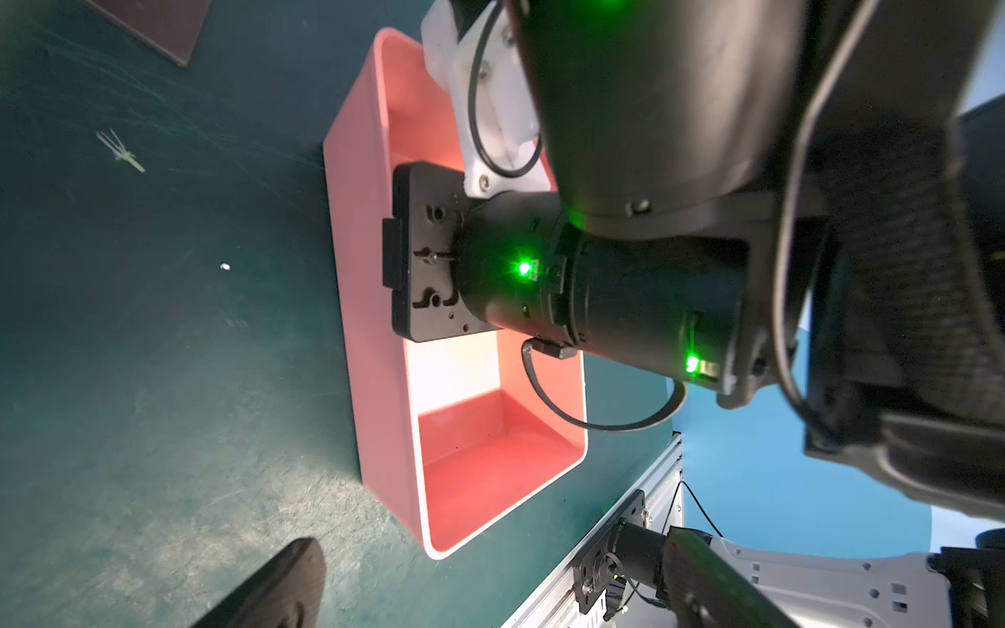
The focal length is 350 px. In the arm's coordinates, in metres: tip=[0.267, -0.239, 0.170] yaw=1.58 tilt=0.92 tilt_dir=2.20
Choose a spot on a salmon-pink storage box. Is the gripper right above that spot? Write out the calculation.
Salmon-pink storage box: at (462, 441)
Where the gripper would land: (299, 423)
Error right in the picture ≈ 0.121 m
Error up in the picture ≈ -0.035 m
Picture right, in the arm's axes = (cos(yaw), sin(yaw)) = (cos(1.58), sin(1.58)) = (-0.009, 1.000)
Picture up, in the arm's axes = (-sin(yaw), cos(yaw)) = (-1.000, -0.009)
Move = error right × picture right + error up × picture up = 0.121 × (-0.009, 1.000) + (-0.035) × (-1.000, -0.009) = (0.034, 0.121) m
Target = tip + move = (0.267, -0.239) + (0.034, 0.121) = (0.301, -0.118) m
Distance to move = √(0.034² + 0.121²) = 0.126 m
Lined up (within 0.02 m)? 0.126 ≥ 0.02, so no
